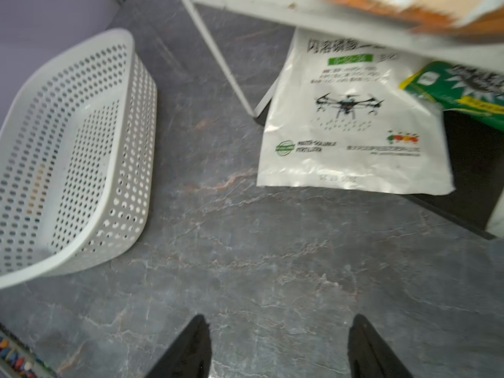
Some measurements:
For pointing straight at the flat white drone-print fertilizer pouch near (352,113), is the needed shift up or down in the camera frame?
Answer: up
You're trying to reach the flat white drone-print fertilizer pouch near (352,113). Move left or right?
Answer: right
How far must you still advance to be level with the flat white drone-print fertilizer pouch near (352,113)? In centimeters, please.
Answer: 23.4
